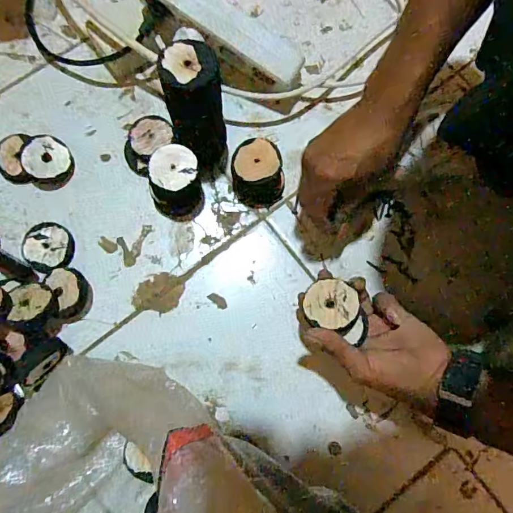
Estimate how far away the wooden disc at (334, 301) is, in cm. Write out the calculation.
Edges: (302, 304), (360, 304)
True size ~ 5.2 cm
Apparent size = 360 - 302 = 58 px
Focal length ~ 440 px
Distance = focal length * true size / apparent size = 440 * 5.2 / 58 = 39.4 cm
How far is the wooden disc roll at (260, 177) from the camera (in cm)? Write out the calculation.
Edges: (257, 137), (257, 209)
True size ~ 7.7 cm
Apparent size = 209 - 137 = 72 px
Distance = focal length * true size / apparent size = 440 * 7.7 / 72 = 47.1 cm
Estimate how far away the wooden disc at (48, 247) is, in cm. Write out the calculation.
Edges: (21, 247), (75, 247)
True size ~ 5.7 cm
Apparent size = 75 - 21 = 54 px
Distance = focal length * true size / apparent size = 440 * 5.7 / 54 = 46.4 cm
